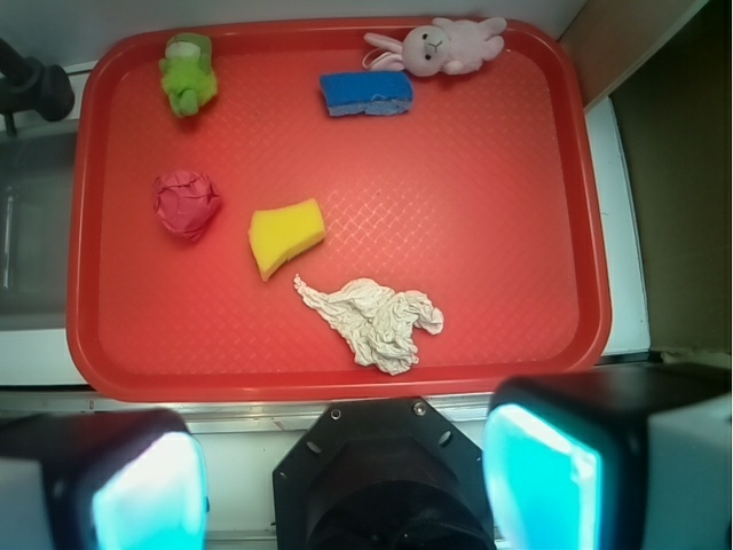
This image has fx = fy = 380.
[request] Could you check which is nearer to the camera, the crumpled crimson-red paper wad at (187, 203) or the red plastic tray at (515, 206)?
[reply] crumpled crimson-red paper wad
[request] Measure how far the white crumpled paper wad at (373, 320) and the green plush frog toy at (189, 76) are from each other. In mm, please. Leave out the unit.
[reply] 230
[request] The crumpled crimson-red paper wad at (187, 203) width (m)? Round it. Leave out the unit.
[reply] 0.05
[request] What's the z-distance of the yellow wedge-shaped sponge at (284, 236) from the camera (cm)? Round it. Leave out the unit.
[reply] 26
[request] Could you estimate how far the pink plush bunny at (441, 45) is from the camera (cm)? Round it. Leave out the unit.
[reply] 29
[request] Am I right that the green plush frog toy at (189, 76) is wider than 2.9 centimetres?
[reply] yes
